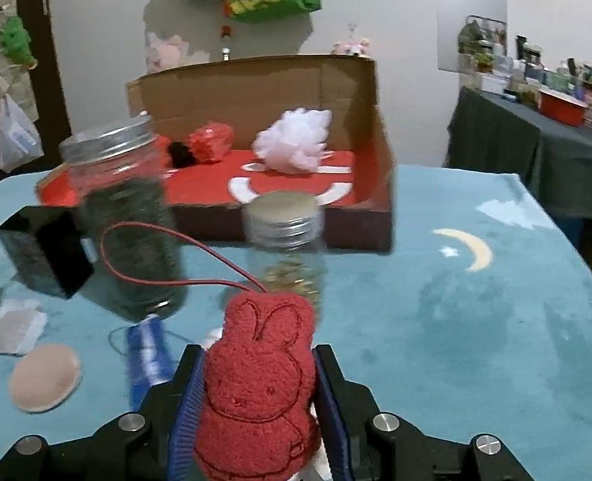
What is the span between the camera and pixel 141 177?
0.178m

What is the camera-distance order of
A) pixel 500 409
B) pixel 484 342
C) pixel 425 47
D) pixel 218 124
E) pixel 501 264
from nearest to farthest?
pixel 500 409
pixel 484 342
pixel 501 264
pixel 218 124
pixel 425 47

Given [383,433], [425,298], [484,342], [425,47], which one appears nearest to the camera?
[383,433]

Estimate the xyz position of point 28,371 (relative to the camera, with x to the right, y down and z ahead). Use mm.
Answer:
(-169, 82, 163)

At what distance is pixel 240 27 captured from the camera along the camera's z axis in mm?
1192

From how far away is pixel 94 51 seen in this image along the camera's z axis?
4.227 ft

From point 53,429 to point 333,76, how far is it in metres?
0.482

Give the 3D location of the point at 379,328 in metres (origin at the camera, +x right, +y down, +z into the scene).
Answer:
(0.053, 0.054, 0.208)

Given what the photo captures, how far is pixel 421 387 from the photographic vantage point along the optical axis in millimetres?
169

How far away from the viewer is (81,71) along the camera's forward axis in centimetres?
134.8

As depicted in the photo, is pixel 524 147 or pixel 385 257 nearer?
pixel 385 257

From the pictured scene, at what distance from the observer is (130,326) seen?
212 mm

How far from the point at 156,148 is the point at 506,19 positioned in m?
1.458

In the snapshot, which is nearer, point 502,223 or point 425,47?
point 502,223

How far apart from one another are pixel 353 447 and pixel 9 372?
0.763 ft

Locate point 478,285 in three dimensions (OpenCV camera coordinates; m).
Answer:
(0.140, 0.031, 0.241)

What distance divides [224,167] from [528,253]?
0.374 metres

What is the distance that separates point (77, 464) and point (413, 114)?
143.7 centimetres

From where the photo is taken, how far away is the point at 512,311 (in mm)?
214

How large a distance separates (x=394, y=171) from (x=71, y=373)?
0.252 meters

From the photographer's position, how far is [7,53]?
0.946 m

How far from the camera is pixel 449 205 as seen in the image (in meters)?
0.354

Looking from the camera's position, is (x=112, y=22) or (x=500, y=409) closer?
(x=500, y=409)
